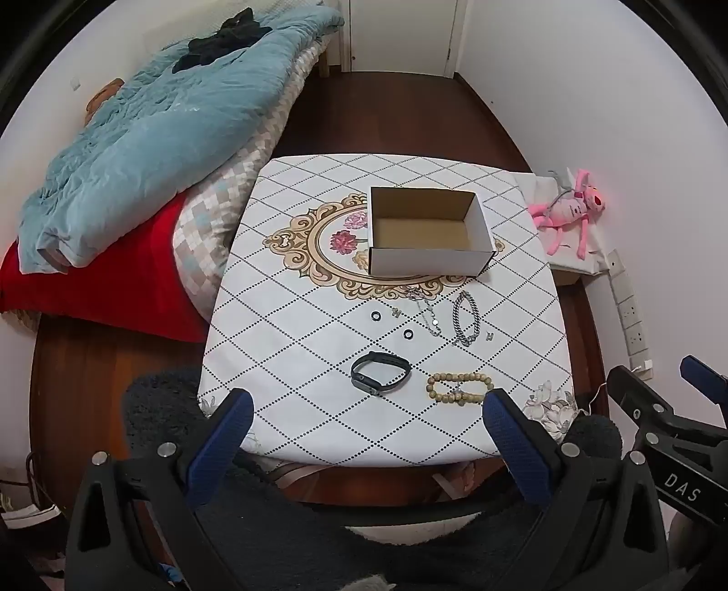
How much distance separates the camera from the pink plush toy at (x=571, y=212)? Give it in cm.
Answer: Roughly 72.9 cm from the viewpoint.
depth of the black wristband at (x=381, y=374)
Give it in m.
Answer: The black wristband at (x=381, y=374) sits about 0.363 m away.
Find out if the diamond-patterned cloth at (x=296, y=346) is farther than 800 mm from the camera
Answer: no
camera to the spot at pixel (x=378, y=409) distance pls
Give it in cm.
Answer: 34.5 cm or so.
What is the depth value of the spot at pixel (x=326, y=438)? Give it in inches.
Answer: The depth is 12.9 in.
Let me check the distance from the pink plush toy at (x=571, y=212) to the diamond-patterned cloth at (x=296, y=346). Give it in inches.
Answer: I get 37.8 in.
